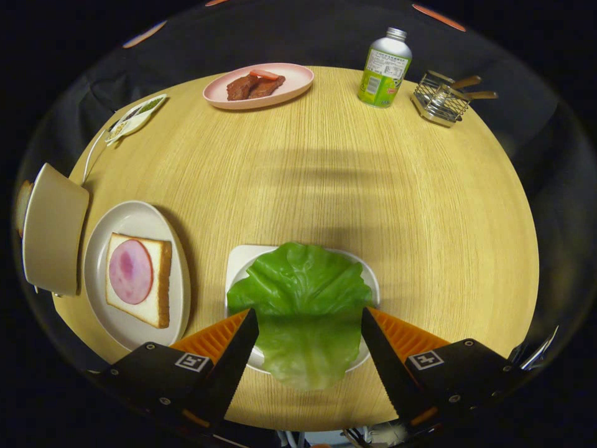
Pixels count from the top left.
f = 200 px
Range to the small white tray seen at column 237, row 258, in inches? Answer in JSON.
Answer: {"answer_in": 7}
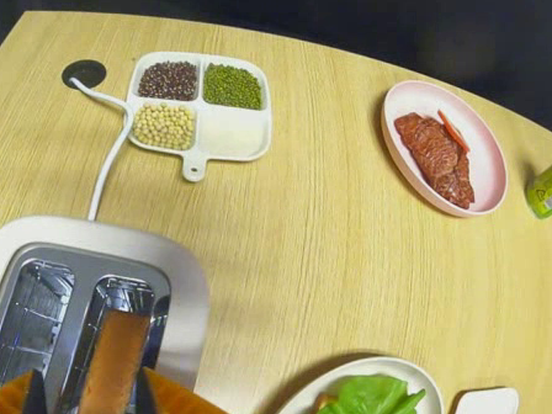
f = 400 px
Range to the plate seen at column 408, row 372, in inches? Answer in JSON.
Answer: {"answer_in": 13}
